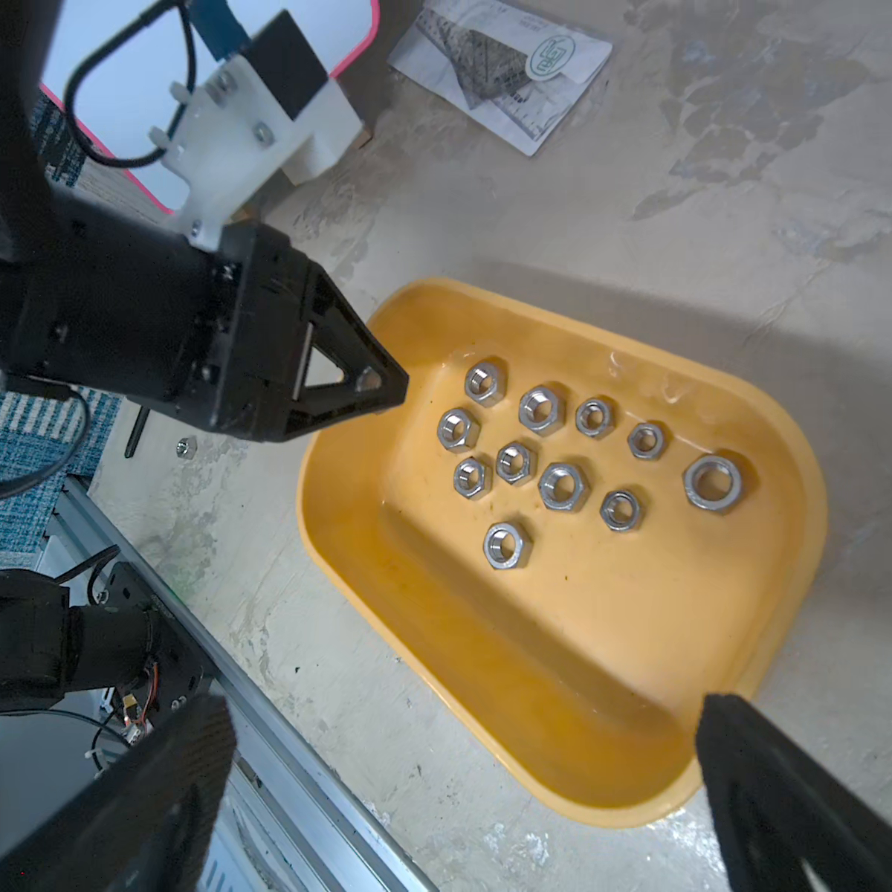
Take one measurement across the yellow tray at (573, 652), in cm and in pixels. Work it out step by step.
Actual size ≈ 16.3 cm
Edge pixels: (461, 719), (643, 344)
Size in pixels = √((643 − 461)² + (719 − 344)²) = 417 px
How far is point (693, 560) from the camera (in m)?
0.235
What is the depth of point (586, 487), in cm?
26.3
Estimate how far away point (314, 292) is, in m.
0.180
